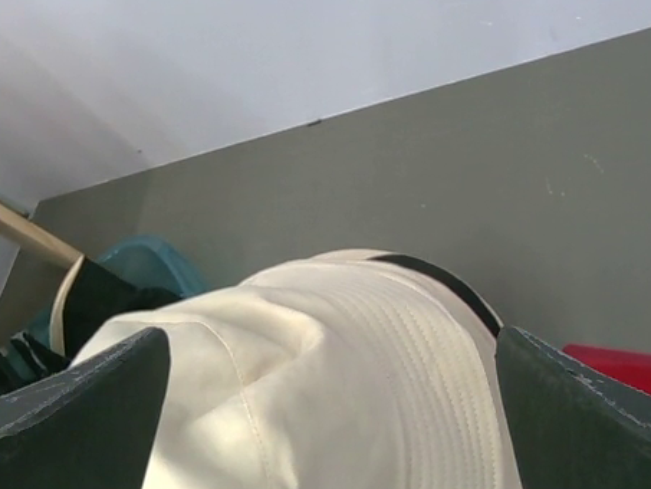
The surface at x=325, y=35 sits 65.5 cm from the camera.
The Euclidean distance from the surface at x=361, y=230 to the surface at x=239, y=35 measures 27.1 cm.
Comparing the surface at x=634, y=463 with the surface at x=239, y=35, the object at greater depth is the surface at x=239, y=35.
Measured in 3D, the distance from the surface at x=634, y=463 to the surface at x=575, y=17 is 62.9 cm.
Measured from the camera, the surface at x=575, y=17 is 59.8 cm away.
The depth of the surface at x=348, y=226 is 65.3 cm.
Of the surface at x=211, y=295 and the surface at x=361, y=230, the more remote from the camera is the surface at x=361, y=230.
